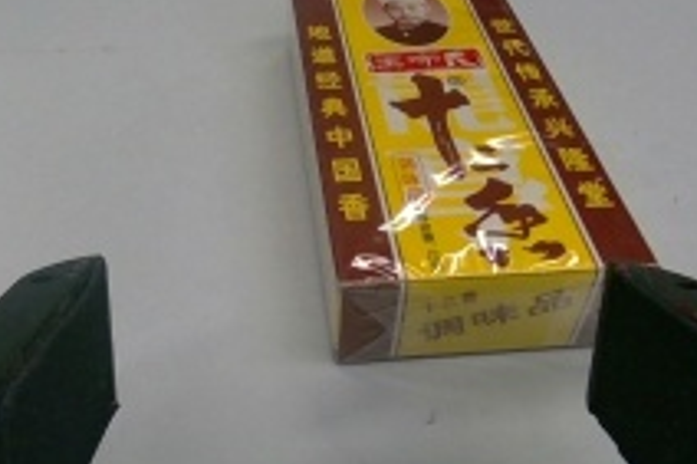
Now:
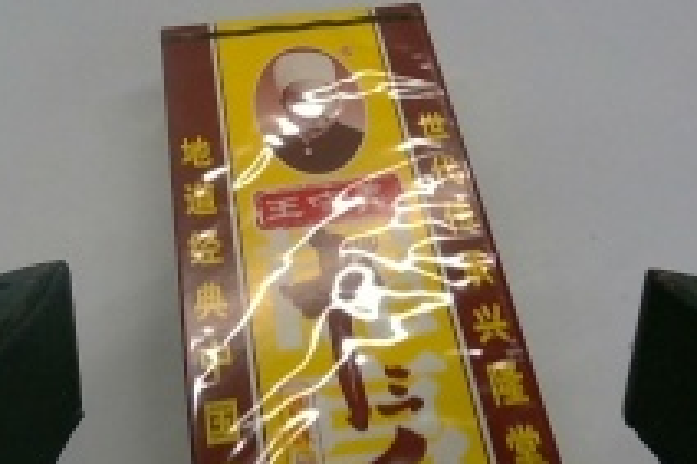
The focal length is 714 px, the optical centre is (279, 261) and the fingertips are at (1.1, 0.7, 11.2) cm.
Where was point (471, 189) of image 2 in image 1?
[535, 59]
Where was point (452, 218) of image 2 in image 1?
[522, 72]
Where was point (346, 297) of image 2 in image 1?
[442, 109]
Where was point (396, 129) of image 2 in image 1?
[473, 26]
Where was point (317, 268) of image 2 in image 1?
[417, 93]
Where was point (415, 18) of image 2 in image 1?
out of view
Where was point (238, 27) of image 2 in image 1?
out of view
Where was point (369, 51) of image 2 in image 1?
out of view
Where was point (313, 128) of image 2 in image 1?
[409, 23]
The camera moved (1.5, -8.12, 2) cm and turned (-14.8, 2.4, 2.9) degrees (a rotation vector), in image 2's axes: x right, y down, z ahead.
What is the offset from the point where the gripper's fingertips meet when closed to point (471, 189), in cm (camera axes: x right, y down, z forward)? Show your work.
Same point in image 1: (535, 59)
Lens distortion: small
Corrected for the turn = (535, 59) rotated by (14.8, -2.4, -2.9) degrees = (513, -170)
Parallax in y = -170 − 189 = -359 px
Pixels from centre = -170 − 261 = -431 px
Depth = (focal length × move down − pixels from centre × move ahead) ÷ parallax = (714 × (-8.12) − (-431) × 2) ÷ (-359) = (-5797.68 − (-862)) ÷ (-359) = -4935.68 ÷ (-359) = 13.7 cm
Right of the camera = (x − centre x) × depth ÷ focal length = (471 − 279) × 13.7 ÷ 714 = 3.7 cm
Down from the camera = (y − centre y) × depth ÷ focal length = (189 − 261) × 13.7 ÷ 714 = -1.4 cm
Offset = (right, down, depth) − fingertips = (3.7, -1.4, 13.7) − (1.1, 0.7, 11.2) = (2.6, -2.1, 2.5) cm
Would the fingertips close on that exact spot? no
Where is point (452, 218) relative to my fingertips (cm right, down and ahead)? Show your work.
Same point in image 1: (522, 72)
Lens distortion: small
Corrected for the turn = (522, 72) rotated by (14.8, -2.4, -2.9) degrees = (499, -154)
Parallax in y = -154 − 218 = -372 px
Pixels from centre = -154 − 261 = -415 px
Depth = (focal length × move down − pixels from centre × move ahead) ÷ parallax = (714 × (-8.12) − (-415) × 2) ÷ (-372) = (-5797.68 − (-830)) ÷ (-372) = -4967.68 ÷ (-372) = 13.4 cm
Right of the camera = (x − centre x) × depth ÷ focal length = (452 − 279) × 13.4 ÷ 714 = 3.2 cm
Down from the camera = (y − centre y) × depth ÷ focal length = (218 − 261) × 13.4 ÷ 714 = -0.8 cm
Offset = (right, down, depth) − fingertips = (3.2, -0.8, 13.4) − (1.1, 0.7, 11.2) = (2.1, -1.5, 2.2) cm
Would the fingertips close on that exact spot? no
